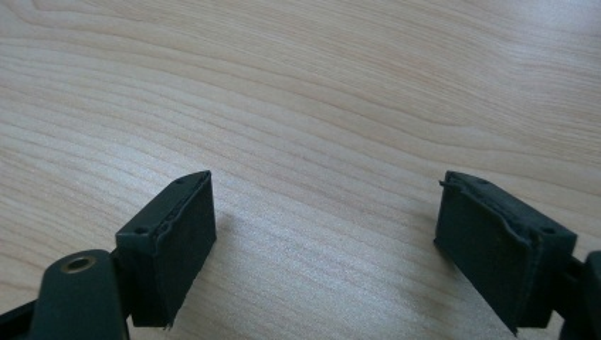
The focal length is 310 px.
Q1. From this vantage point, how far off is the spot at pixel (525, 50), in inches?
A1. Approx. 6 in

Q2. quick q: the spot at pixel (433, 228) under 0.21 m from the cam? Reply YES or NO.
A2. YES

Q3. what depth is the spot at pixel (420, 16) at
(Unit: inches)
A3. Approx. 6 in

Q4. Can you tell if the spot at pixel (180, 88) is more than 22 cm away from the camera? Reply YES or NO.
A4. NO

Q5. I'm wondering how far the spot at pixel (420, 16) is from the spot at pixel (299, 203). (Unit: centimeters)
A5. Approx. 12 cm

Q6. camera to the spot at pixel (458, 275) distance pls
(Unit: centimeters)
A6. Approx. 10 cm

